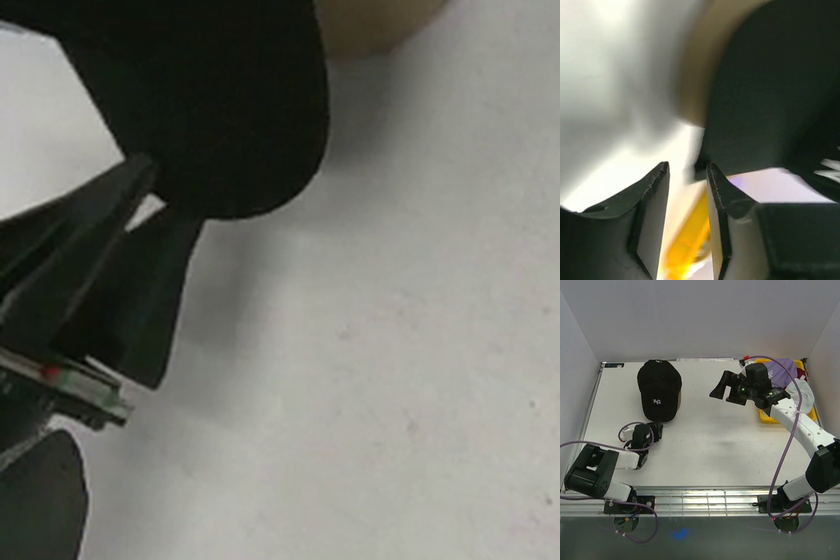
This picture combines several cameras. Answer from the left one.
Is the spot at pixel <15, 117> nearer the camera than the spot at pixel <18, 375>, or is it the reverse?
the spot at pixel <18, 375>

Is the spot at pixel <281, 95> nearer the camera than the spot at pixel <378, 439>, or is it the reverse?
the spot at pixel <281, 95>

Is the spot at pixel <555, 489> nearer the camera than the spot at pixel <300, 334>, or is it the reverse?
the spot at pixel <555, 489>

